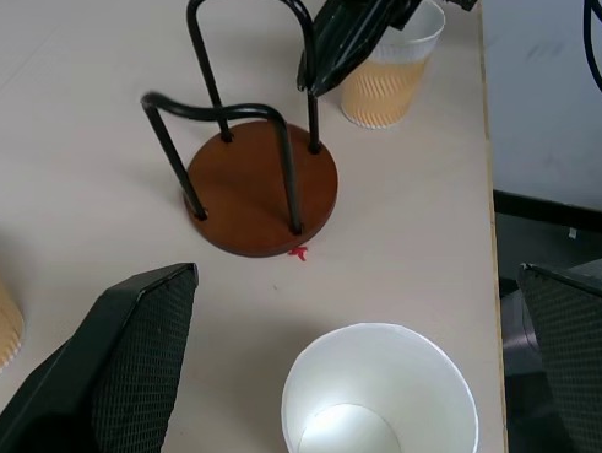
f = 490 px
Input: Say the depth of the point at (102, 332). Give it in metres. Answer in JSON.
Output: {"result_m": 0.068}
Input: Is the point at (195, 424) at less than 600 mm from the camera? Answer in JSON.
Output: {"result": true}
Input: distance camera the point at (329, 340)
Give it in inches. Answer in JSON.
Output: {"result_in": 7.8}
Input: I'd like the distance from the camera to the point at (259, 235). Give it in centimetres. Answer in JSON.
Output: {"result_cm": 31.1}
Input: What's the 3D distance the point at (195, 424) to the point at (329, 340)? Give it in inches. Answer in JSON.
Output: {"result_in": 4.0}
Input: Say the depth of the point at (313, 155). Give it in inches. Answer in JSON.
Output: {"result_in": 13.9}
